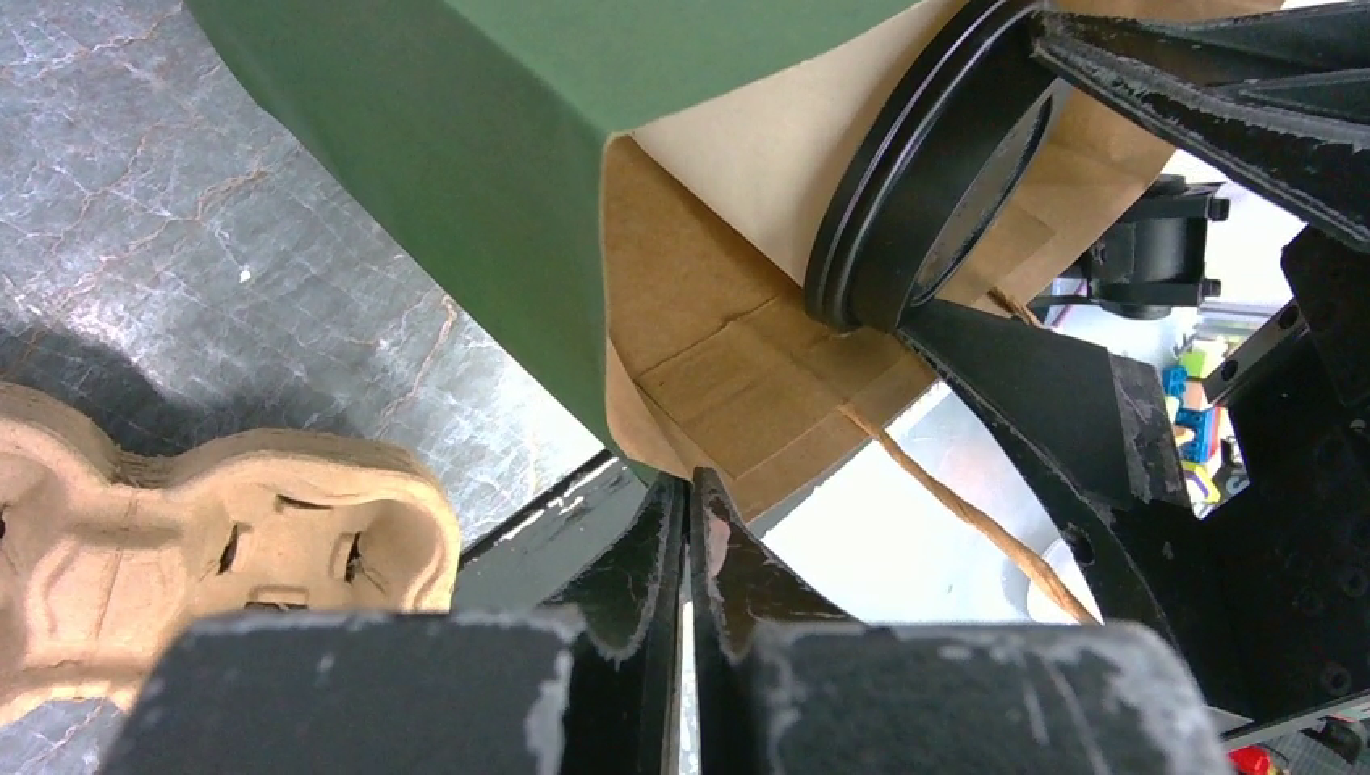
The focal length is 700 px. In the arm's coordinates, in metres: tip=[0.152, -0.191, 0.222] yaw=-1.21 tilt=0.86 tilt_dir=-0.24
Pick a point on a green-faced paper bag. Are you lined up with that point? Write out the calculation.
Green-faced paper bag: at (485, 178)
Spot straight below the gripper: (438, 350)
Offset right in the image ≈ -0.040 m (measured in the arm's xy plane; from this camera angle, the point appears right of the landing spot)
Offset up in the image ≈ 0.060 m
Image right, in the arm's axes = (cos(yaw), sin(yaw)) = (cos(-1.21), sin(-1.21)) = (0.353, -0.936)
Image up, in the arm's axes = (-sin(yaw), cos(yaw)) = (0.936, 0.353)
Move = offset right × image right + offset up × image up = -0.040 × (0.353, -0.936) + 0.060 × (0.936, 0.353) = (0.042, 0.059) m
Target = tip + move = (0.152, -0.191) + (0.042, 0.059) = (0.194, -0.132) m
Length of the move = √(0.042² + 0.059²) = 0.072 m
Lined up (within 0.02 m)? 0.072 ≥ 0.02, so no
